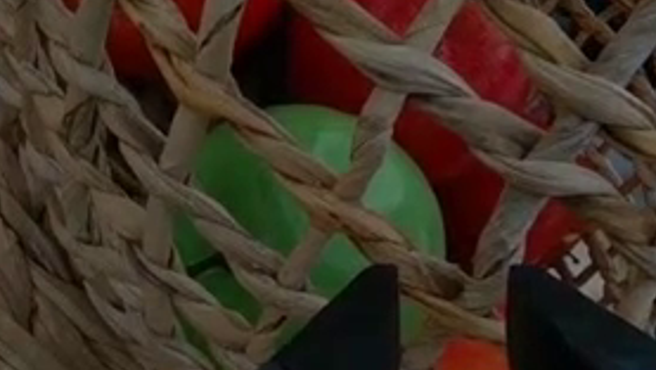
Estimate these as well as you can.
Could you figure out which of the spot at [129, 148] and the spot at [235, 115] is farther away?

the spot at [129, 148]

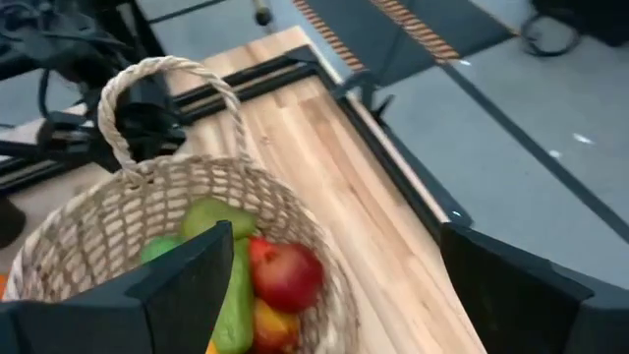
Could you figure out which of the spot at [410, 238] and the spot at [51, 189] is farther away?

the spot at [51, 189]

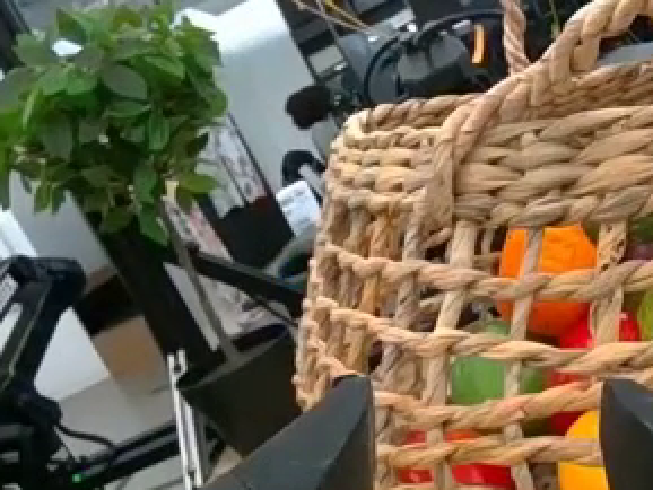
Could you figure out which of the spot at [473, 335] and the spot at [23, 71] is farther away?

the spot at [23, 71]

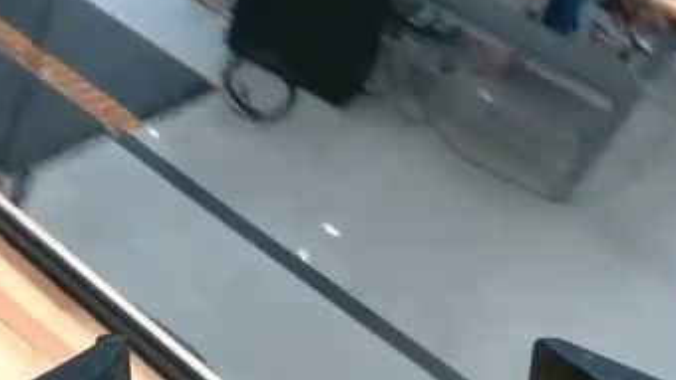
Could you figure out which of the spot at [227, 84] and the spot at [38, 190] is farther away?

the spot at [227, 84]

